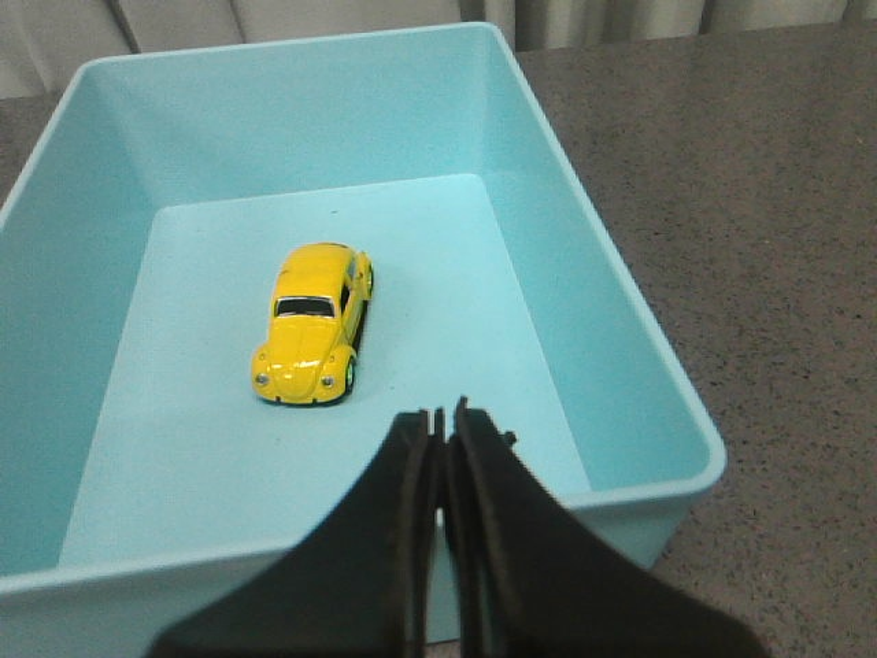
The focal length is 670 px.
Input: i want the yellow beetle at x=306, y=363 where the blue box at x=181, y=170 is. how far left/right, up/down and forward/back in camera terms? (Unit: cm) Roughly is fine. Use signs: + is left and down and forward.
Output: +10, -11, +12
Input: is a 9 cm opening between the fingers wide enough for the yellow beetle? Yes or no?
Output: yes
